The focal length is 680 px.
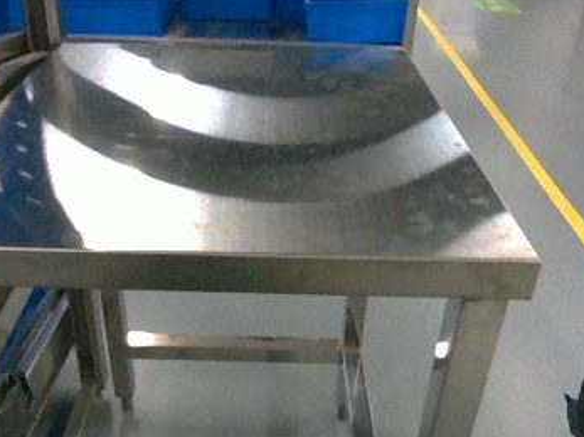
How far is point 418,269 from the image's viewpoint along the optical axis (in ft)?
1.765

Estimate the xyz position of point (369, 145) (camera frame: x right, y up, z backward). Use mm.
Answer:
(82, 79, -742)

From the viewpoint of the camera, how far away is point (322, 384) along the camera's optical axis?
1530 millimetres

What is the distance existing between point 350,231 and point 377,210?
1.81 inches

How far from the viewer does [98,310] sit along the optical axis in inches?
51.81

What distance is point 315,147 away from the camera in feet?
2.407

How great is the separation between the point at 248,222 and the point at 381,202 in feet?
0.411

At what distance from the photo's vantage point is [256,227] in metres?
0.571

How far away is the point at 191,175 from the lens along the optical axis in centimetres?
66.1

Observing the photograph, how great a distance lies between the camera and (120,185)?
635 mm

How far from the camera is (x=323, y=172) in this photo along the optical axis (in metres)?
0.675

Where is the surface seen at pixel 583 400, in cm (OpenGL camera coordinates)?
(4.2, -2.7, -10.1)

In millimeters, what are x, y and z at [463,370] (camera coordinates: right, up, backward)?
(148, -133, -600)

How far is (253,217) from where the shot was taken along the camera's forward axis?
0.587 m
